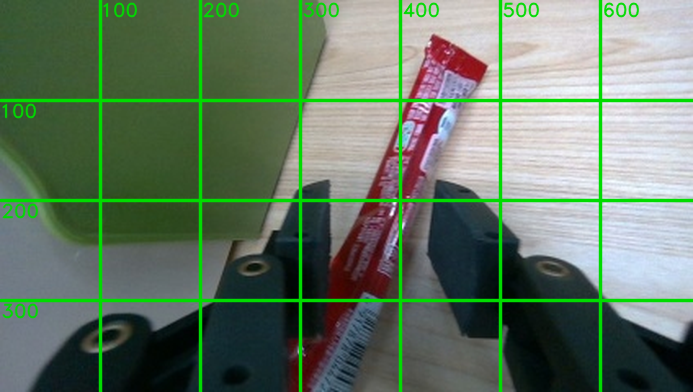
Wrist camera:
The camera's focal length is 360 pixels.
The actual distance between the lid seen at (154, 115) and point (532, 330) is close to 91 mm.
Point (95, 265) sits 77 mm from the camera.
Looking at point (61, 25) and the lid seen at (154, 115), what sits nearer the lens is point (61, 25).
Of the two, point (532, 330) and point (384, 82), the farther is point (384, 82).
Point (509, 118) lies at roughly 138 mm from the camera.
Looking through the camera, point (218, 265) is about 121 mm away.
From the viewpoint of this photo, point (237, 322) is 53 mm away.
